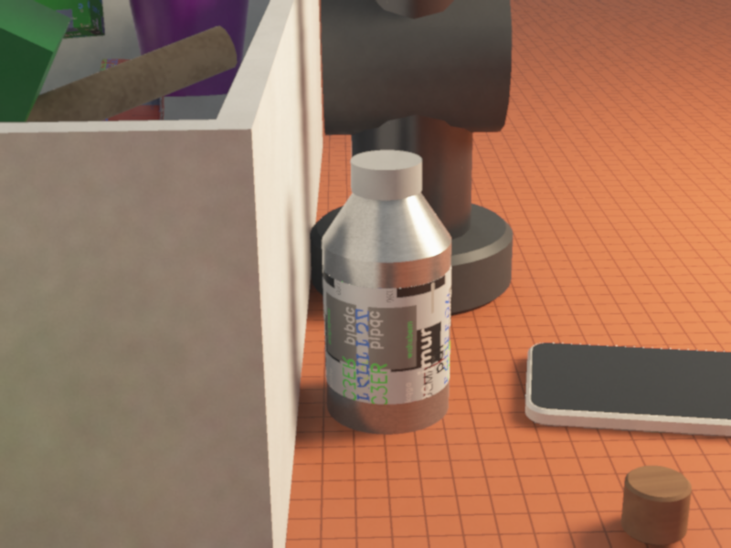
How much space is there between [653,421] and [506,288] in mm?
161

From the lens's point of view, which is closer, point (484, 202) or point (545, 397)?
point (545, 397)

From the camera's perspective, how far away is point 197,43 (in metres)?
0.633

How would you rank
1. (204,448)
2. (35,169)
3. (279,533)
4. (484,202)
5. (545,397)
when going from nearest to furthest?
1. (35,169)
2. (204,448)
3. (279,533)
4. (545,397)
5. (484,202)

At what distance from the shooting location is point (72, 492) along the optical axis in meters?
0.359

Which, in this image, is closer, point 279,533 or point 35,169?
point 35,169

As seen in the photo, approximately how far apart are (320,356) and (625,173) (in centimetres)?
37.8

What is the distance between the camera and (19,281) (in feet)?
1.088

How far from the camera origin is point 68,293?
1.093ft

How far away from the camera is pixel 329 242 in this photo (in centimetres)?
48.2

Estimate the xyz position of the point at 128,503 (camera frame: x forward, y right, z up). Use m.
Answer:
(0.360, -0.075, -0.073)

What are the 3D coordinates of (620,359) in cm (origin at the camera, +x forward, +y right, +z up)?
(54.3, 12.2, -4.1)

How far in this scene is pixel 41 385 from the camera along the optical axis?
13.56 inches

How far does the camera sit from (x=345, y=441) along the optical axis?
491 mm

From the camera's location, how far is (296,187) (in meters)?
0.536

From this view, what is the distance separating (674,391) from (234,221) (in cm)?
26.6

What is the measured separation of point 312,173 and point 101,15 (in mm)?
189
